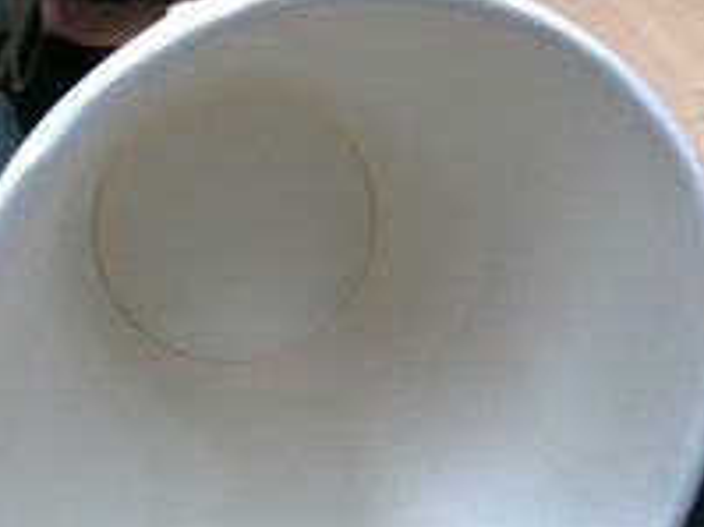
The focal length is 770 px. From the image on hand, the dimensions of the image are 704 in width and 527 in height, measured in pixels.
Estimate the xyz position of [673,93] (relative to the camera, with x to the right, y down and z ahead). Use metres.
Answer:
(0.143, -0.076, 0.367)

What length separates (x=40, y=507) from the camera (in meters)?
0.074

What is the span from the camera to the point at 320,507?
97 mm

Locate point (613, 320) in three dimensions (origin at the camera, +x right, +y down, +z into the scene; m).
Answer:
(0.028, 0.006, 0.086)

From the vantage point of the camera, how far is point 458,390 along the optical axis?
0.101 m

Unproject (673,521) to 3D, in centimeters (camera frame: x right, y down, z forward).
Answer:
(3.2, 2.6, 8.0)

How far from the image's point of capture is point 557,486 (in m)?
0.090

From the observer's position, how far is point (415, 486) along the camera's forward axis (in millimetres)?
98

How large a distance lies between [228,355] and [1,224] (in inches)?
2.71

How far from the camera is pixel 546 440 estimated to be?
0.302ft

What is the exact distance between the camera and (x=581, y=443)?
0.089 m

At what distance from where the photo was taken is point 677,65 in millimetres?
387

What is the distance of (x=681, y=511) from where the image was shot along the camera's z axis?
0.262ft
